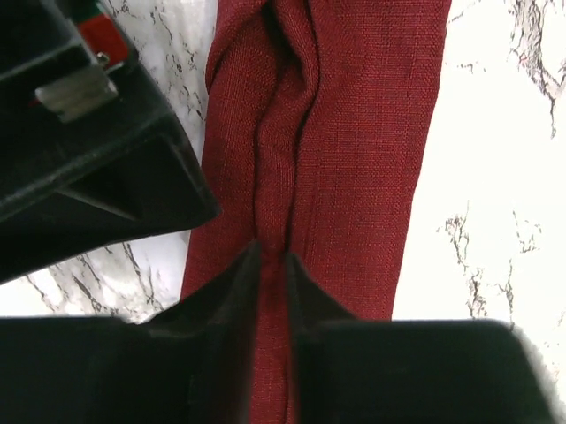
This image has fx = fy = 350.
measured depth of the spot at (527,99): 16.7 cm
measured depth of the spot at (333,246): 15.6 cm
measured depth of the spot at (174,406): 5.0 cm
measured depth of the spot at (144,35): 14.1 cm
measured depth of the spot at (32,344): 3.3 cm
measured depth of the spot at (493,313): 19.8 cm
